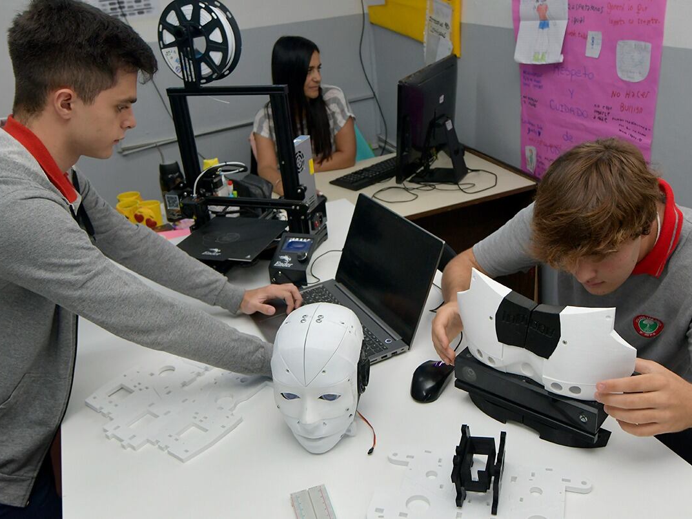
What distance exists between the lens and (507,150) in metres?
2.57

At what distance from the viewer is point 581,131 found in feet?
6.91

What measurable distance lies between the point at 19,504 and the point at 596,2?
2033 millimetres

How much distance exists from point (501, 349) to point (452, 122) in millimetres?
1573

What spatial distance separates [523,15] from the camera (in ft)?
7.20

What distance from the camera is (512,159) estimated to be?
101 inches

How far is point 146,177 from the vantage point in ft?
10.8

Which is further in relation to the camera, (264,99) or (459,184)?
(264,99)

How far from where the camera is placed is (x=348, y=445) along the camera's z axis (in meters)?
1.06

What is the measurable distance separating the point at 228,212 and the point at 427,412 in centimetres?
108

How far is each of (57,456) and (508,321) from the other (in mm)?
954

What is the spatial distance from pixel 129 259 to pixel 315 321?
68cm

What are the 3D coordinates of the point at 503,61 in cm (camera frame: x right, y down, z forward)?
(63, -79, 240)

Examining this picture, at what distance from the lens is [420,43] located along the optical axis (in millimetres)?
3046

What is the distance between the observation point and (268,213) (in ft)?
6.20

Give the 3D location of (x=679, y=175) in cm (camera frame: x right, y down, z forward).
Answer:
(100, -25, 180)

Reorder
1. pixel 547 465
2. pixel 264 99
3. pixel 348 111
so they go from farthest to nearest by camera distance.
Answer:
pixel 264 99
pixel 348 111
pixel 547 465

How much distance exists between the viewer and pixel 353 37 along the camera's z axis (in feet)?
11.6

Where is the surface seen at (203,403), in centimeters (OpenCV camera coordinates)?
(-28, 28, 118)

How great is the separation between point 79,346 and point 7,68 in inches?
80.3

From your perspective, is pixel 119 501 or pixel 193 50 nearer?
pixel 119 501

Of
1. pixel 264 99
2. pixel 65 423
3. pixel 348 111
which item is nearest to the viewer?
pixel 65 423

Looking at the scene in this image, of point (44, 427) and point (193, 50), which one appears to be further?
point (193, 50)
